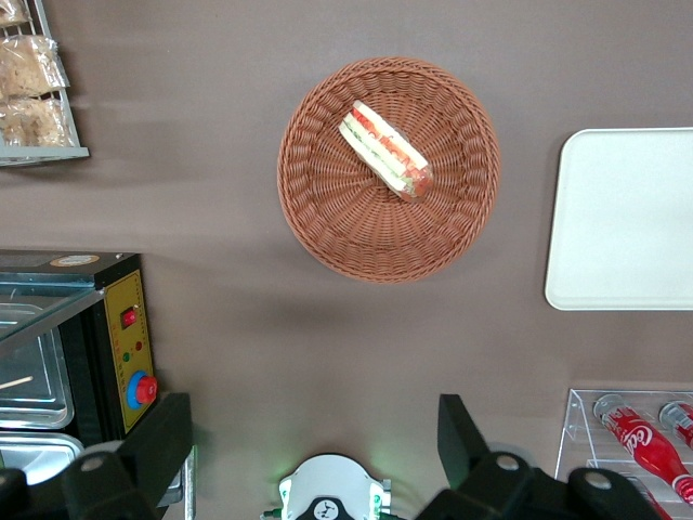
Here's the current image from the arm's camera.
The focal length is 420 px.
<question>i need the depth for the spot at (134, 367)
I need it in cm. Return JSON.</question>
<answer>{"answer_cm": 63.7}</answer>
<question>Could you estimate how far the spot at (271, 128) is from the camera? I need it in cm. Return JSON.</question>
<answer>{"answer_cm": 59.7}</answer>
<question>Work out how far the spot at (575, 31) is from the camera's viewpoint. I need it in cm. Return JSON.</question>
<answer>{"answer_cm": 54.5}</answer>
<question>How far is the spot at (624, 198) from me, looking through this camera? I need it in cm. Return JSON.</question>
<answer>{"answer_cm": 59.7}</answer>
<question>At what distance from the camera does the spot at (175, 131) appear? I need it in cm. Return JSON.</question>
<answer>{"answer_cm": 60.5}</answer>
